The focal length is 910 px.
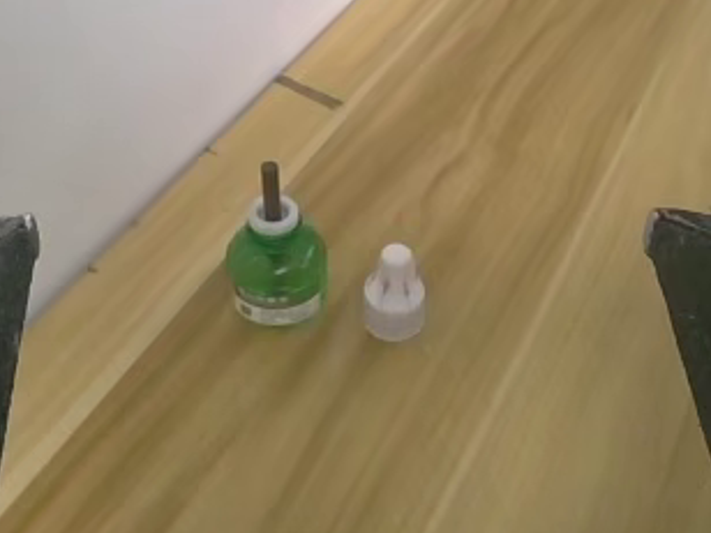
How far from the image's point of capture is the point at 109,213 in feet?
1.413

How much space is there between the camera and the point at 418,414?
37.3 centimetres

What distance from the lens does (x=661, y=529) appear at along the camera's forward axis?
0.338 meters

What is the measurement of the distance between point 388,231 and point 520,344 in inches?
3.43

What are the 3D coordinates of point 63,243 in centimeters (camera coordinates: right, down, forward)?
(-13.2, -1.0, 40.6)

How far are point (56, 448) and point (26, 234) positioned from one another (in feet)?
0.948

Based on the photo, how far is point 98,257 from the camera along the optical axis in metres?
0.434

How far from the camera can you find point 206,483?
1.149 feet

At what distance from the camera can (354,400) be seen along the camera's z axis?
377 millimetres

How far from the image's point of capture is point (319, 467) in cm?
35.6

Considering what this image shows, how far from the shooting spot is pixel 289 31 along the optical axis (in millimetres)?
528

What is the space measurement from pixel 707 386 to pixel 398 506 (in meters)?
0.260

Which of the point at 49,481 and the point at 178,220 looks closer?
the point at 49,481

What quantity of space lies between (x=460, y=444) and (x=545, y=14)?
1.071 feet

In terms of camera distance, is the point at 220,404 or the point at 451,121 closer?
the point at 220,404

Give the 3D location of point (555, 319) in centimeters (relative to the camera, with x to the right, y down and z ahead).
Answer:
(8.4, 2.2, 40.7)

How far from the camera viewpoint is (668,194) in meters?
0.463

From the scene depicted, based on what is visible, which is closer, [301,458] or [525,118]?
[301,458]

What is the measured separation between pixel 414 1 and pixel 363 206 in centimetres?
20.0

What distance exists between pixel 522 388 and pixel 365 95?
0.213 meters

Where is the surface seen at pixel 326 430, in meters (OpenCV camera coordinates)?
(-0.012, 0.063, 0.367)
